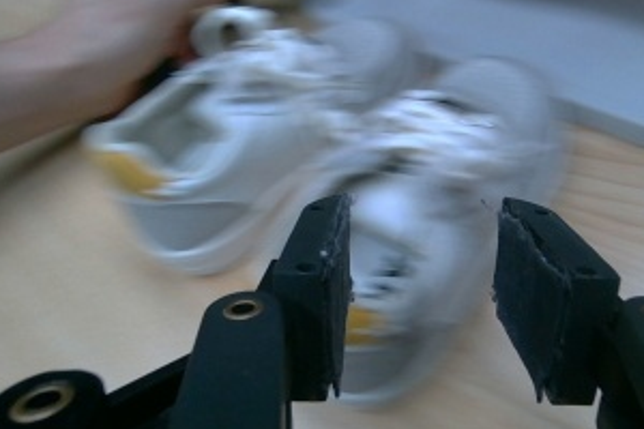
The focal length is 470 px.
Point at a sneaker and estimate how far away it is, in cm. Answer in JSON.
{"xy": [200, 153], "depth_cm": 18.5}
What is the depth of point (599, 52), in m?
0.230
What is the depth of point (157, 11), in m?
0.249
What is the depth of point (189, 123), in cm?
18.4
